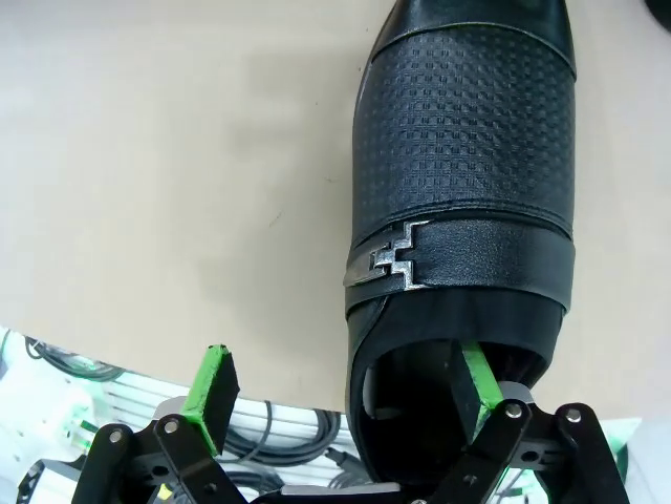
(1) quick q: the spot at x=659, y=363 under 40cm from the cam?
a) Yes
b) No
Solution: a
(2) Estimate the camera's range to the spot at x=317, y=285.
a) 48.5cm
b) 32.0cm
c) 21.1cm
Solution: c
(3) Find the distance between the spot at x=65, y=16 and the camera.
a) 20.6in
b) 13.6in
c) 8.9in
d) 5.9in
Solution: d
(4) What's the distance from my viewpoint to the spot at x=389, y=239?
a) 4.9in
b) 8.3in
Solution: a
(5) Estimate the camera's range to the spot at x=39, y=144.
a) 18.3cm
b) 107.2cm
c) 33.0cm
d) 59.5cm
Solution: a
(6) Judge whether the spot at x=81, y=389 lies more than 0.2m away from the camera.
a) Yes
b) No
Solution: a
